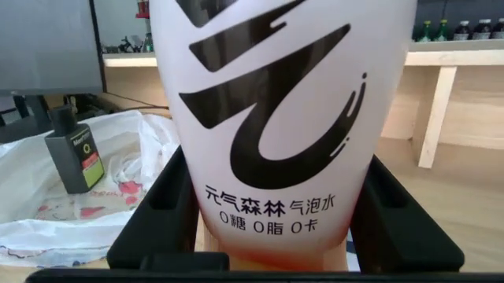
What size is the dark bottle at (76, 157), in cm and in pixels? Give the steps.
Actual size ~ 13.4 cm
Edges: (56, 108), (89, 189)
Size in pixels = sqrt((89 - 56)**2 + (189 - 108)**2) = 87 px
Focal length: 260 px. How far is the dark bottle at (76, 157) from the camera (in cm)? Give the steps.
Depth = focal length * actual size / size in pixels = 260 * 13.4 / 87 = 40.0 cm
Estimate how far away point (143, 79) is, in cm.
68.3
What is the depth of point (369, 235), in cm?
8.4
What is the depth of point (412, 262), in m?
0.064
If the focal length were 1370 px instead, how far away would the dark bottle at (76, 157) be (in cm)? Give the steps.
Depth = focal length * actual size / size in pixels = 1370 * 13.4 / 87 = 211.0 cm
